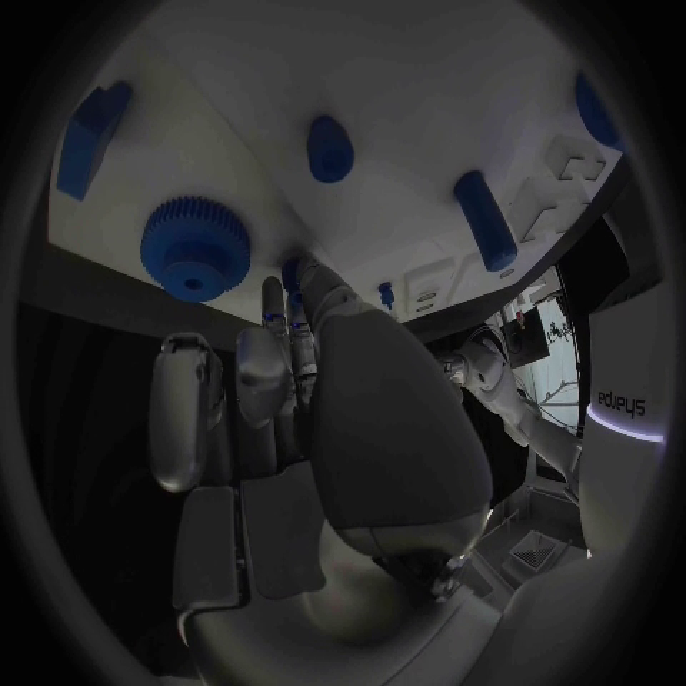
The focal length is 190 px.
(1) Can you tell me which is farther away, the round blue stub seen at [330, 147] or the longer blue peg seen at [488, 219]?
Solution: the longer blue peg
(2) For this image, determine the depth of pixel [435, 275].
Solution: 17.3 cm
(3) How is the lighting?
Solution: Dim, with dark edges
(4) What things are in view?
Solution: Robot hand, blue gear, blue pegs, blue block, white table, robot arm
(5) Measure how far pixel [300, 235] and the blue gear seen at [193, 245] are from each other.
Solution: 6.1 cm
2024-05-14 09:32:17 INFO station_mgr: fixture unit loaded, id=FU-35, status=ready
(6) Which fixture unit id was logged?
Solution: FU-35
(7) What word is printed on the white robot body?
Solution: sharpa
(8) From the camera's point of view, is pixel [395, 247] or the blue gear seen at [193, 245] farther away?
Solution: pixel [395, 247]
